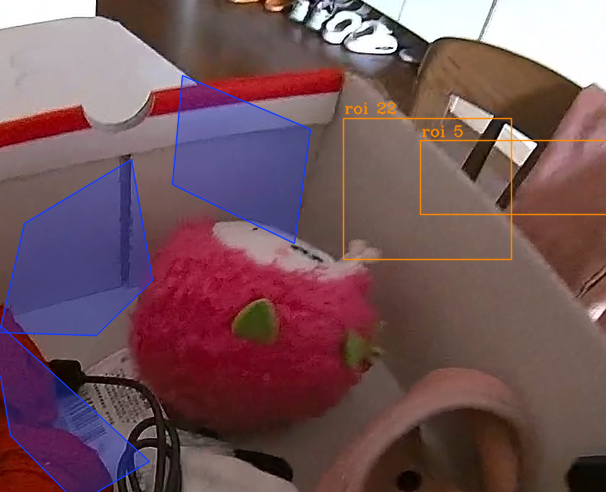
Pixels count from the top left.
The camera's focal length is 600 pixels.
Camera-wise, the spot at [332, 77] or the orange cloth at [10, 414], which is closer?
The orange cloth at [10, 414]
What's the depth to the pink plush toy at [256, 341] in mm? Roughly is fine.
197 millimeters
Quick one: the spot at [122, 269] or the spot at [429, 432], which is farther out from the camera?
The spot at [122, 269]
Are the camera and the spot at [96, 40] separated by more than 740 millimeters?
No
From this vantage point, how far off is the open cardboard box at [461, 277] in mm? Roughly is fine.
233 millimeters
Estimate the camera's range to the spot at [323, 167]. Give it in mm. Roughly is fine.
297 millimeters
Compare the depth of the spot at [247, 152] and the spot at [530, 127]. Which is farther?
The spot at [530, 127]
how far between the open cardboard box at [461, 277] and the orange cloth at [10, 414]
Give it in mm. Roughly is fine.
179 millimeters
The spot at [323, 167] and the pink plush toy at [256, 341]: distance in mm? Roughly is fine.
125 millimeters
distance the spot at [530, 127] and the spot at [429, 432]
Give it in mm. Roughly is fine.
444 millimeters
